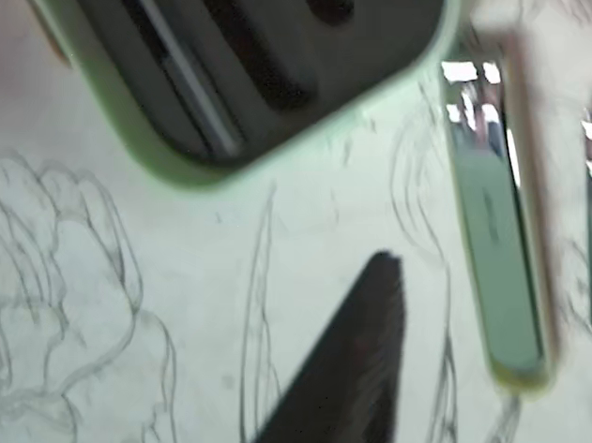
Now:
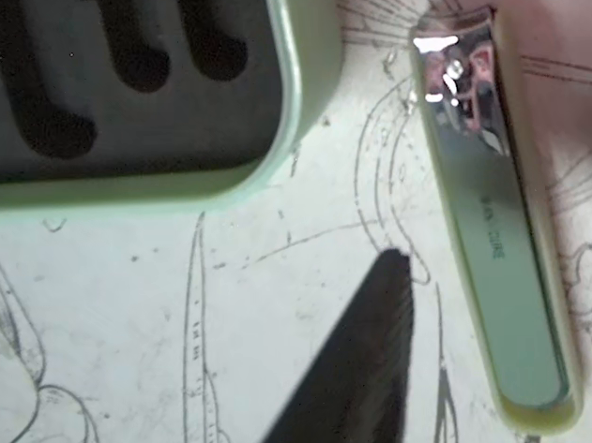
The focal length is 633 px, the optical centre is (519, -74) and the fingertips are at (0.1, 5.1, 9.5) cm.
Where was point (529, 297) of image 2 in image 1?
[517, 280]
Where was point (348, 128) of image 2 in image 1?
[389, 132]
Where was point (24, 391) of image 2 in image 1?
[124, 316]
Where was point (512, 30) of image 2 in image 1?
[518, 68]
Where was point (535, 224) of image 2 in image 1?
[525, 221]
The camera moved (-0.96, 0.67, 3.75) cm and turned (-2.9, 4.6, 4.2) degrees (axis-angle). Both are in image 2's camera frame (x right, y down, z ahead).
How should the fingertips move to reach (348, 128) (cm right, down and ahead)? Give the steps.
In image 1: (389, 132)
Lens distortion: small, but non-square pixels can throw off triangulation
Depth ≈ 13.0 cm
Right of the camera ≈ -3.5 cm
Down from the camera ≈ 3.9 cm
Offset = (right, down, depth) - fingertips = (-3.5, 3.9, 13.0) - (0.1, 5.1, 9.5) = (-3.6, -1.2, 3.5) cm
Between the fingers? no
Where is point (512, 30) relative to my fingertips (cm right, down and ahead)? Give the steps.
In image 1: (518, 68)
Lens distortion: small
Without the rotation = (518, 68) rotated by (2.9, -4.6, -4.2) degrees = (477, 37)
Disparity in x = 477 - 512 = -35 px
Pixels from centre = 477 - 519 = -42 px
Depth = (focal length · move right - pixels from centre · move ahead) / disparity = (633 · (-0.96) - (-42) · 3.75) / (-35) = (-607.68 - (-157.5)) / (-35) = -450.18 / (-35) = 12.9 cm
Right of the camera = (x - centre x) · depth / focal length = (512 - 519) · 12.9 / 633 = -0.1 cm
Down from the camera = (y - centre y) · depth / focal length = (30 - (-74)) · 12.9 / 633 = 2.1 cm
Offset = (right, down, depth) - fingertips = (-0.1, 2.1, 12.9) - (0.1, 5.1, 9.5) = (-0.2, -3.0, 3.4) cm
Between the fingers? no
